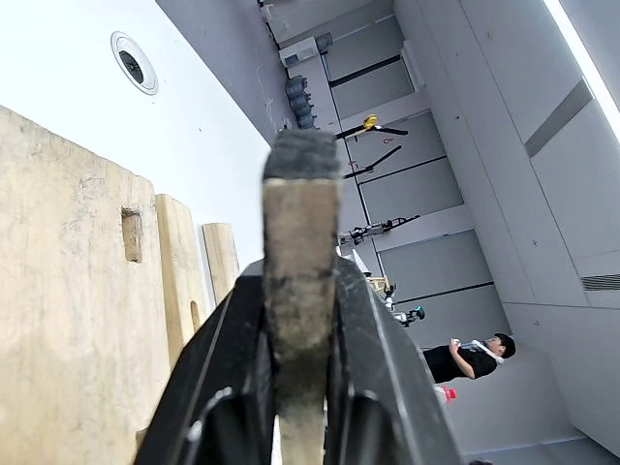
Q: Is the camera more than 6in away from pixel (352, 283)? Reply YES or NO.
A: NO
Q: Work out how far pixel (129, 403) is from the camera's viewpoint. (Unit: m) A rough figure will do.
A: 0.16m
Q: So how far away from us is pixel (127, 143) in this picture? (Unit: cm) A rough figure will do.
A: 25cm
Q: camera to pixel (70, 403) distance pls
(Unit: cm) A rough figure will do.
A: 13cm
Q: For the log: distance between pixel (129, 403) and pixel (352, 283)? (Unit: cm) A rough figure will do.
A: 16cm
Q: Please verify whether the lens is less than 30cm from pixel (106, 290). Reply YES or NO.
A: YES
